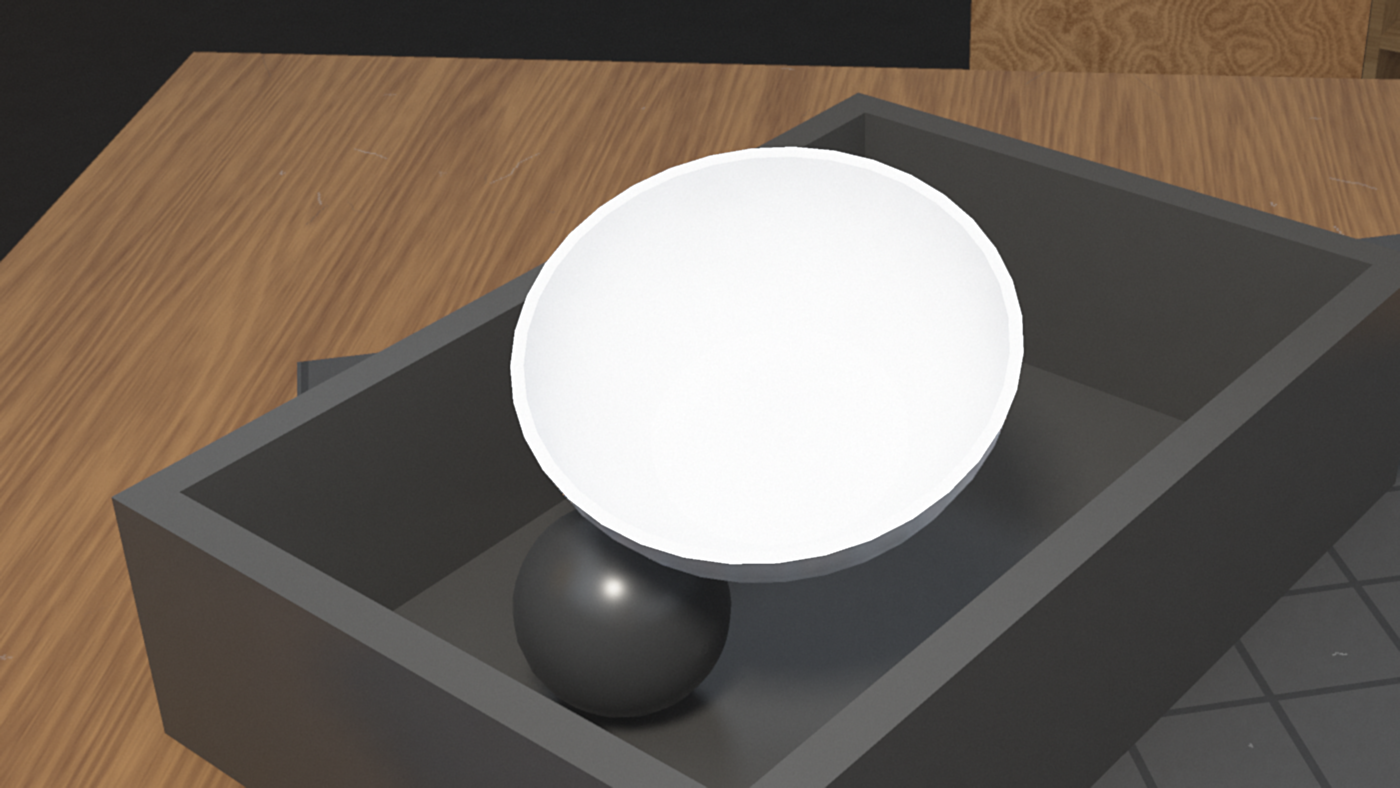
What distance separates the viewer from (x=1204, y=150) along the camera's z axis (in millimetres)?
827

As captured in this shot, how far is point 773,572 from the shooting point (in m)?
0.480

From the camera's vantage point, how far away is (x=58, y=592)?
609mm

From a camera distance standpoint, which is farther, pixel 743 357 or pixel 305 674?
pixel 743 357

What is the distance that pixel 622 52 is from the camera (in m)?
2.980

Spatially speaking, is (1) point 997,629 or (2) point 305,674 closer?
(1) point 997,629

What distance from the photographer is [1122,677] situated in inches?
20.23

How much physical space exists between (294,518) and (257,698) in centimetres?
5.7

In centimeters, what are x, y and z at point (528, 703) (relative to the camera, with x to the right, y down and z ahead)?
(-3.6, 6.5, 44.1)

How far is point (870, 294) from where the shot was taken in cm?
55.2

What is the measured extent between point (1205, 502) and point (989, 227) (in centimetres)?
17.8

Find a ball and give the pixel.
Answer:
[615, 622]

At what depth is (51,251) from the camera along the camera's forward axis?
79.4 cm

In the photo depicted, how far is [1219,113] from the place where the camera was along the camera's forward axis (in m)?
0.856

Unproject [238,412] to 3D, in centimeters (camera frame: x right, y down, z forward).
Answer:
(-15.1, 0.6, 68.9)

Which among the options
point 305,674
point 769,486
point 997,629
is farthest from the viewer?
point 769,486

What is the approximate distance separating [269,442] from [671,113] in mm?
382

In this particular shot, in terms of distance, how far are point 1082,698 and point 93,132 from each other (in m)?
2.524
